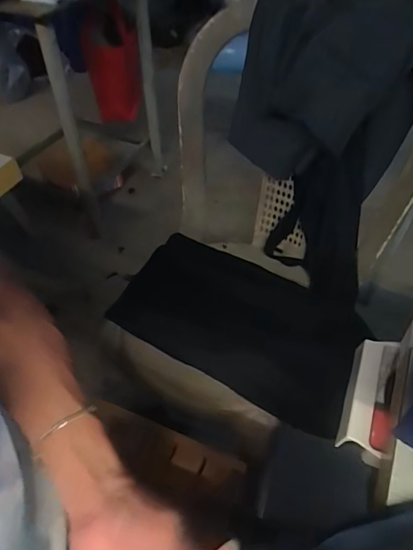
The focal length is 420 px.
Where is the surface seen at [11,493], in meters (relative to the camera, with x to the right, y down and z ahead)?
(-0.144, 0.161, 0.313)

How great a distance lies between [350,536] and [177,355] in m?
0.47

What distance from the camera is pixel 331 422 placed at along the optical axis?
26.46 inches

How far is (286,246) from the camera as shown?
0.90 m

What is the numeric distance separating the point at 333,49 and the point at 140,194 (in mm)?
1364

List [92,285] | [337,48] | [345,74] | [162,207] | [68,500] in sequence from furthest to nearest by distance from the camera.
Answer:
[162,207]
[92,285]
[345,74]
[337,48]
[68,500]

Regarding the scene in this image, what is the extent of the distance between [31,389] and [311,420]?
0.46 metres

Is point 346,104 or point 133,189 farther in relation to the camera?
point 133,189

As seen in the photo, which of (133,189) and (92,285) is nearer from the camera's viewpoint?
(92,285)

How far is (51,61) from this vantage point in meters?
1.20

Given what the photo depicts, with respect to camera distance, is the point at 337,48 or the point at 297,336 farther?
the point at 297,336

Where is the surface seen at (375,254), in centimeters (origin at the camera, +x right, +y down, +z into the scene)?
(28.2, -3.5, 70.6)

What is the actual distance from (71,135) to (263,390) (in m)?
1.14

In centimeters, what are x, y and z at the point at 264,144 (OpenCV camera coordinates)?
(10.9, -24.6, 79.4)

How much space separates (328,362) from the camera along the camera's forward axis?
723mm

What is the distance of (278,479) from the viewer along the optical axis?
2.148ft

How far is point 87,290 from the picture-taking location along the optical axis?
1534mm

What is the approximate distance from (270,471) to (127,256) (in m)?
1.25

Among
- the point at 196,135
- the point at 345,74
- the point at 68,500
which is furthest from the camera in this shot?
the point at 196,135

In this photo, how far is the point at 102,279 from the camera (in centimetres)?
155.2

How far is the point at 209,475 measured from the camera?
0.63 meters

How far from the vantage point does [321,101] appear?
2.487 ft

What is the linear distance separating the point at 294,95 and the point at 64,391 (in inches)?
26.96
